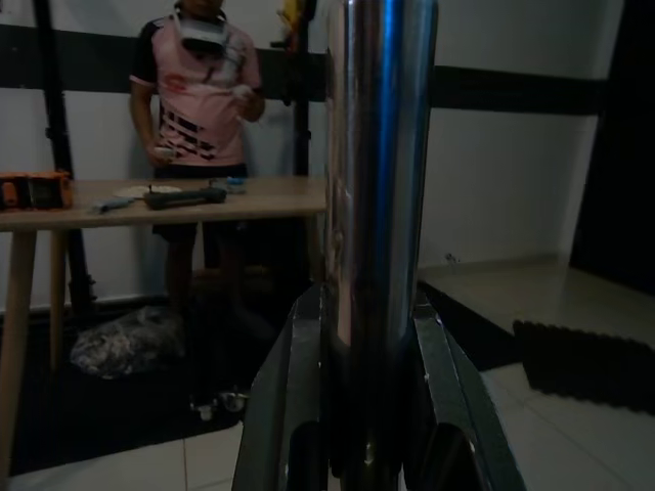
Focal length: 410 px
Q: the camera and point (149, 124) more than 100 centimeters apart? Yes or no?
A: yes
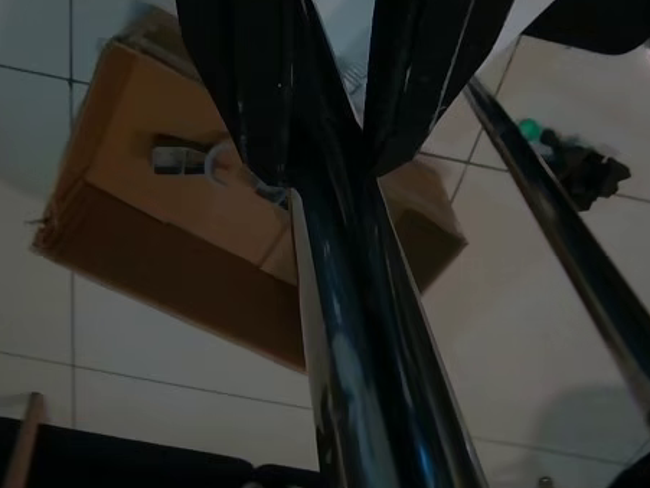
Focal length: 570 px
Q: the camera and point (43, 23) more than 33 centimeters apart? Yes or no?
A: yes
